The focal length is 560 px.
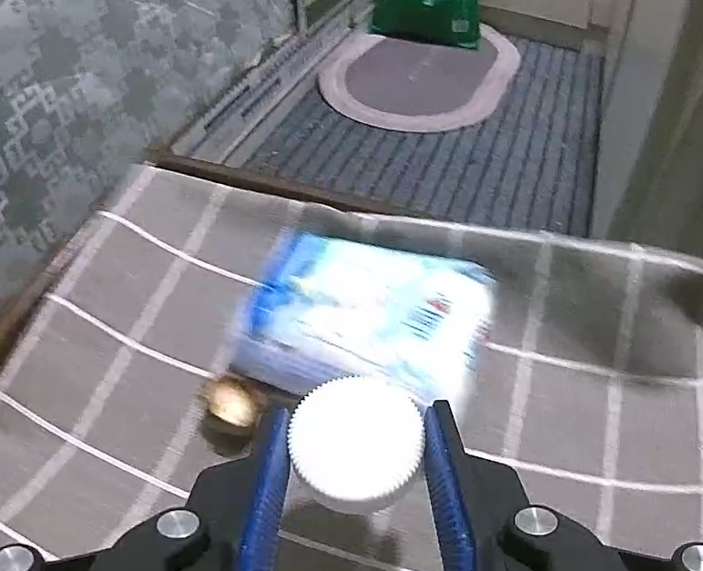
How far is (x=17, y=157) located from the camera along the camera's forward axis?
1.714ft

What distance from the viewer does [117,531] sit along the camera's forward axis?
137 mm

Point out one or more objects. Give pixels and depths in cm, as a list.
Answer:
- grey checked cloth (631,387): 17.0 cm
- small brown scrap (230,407): 16.4 cm
- desk (230,179): 23.0 cm
- oval mat (417,82): 112.8 cm
- white ribbed cap (355,443): 11.6 cm

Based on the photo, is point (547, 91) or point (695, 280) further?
point (547, 91)

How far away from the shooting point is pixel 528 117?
3.436 ft

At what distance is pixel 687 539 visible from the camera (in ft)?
0.42

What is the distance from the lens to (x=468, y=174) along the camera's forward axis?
935 millimetres

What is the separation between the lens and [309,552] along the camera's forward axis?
0.14 m

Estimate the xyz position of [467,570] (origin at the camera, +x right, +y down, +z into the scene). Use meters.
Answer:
(0.017, 0.042, 0.073)

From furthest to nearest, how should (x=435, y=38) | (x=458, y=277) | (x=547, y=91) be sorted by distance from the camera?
(x=435, y=38) > (x=547, y=91) > (x=458, y=277)

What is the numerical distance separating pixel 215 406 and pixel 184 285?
0.184 ft

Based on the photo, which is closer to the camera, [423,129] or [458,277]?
[458,277]

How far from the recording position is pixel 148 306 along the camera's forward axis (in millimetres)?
193

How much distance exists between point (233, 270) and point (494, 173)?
2.644 feet

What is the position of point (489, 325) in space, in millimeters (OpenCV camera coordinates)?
(48, 14, 189)

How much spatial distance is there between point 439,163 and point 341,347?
839mm

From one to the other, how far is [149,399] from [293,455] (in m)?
0.08

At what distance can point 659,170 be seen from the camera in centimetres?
47.5
